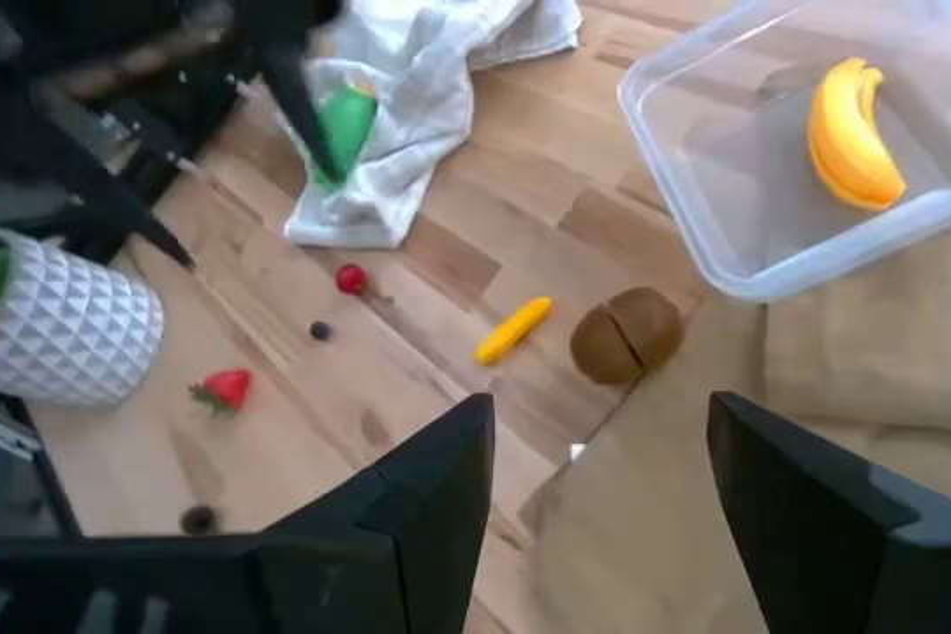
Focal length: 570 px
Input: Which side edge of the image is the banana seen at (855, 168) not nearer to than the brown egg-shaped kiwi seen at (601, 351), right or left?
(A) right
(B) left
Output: (B)
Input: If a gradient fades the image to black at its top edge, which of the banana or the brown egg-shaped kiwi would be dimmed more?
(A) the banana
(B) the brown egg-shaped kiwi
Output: (A)
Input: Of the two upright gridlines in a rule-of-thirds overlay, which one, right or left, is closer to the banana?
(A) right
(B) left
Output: (A)
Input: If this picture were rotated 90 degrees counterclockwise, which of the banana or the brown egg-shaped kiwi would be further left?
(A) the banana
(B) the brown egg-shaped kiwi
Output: (A)
